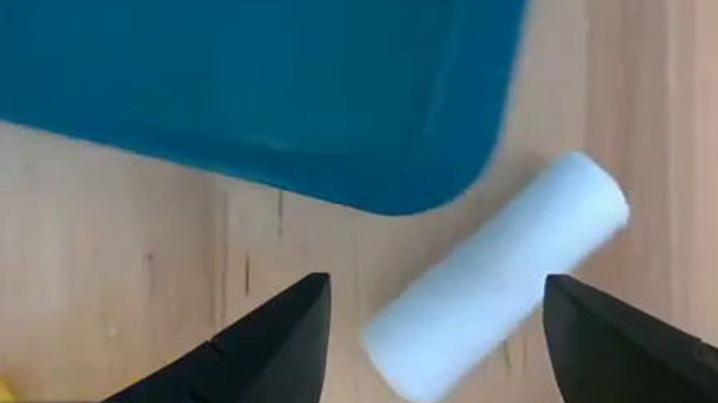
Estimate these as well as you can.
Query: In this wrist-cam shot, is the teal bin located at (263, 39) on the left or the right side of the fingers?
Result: left
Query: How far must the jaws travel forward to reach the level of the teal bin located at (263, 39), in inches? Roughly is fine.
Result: around 3 in
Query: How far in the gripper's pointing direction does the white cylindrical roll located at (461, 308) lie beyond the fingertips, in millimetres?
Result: around 26 mm
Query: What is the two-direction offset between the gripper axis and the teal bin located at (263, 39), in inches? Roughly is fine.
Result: left by 2 in; up by 2 in
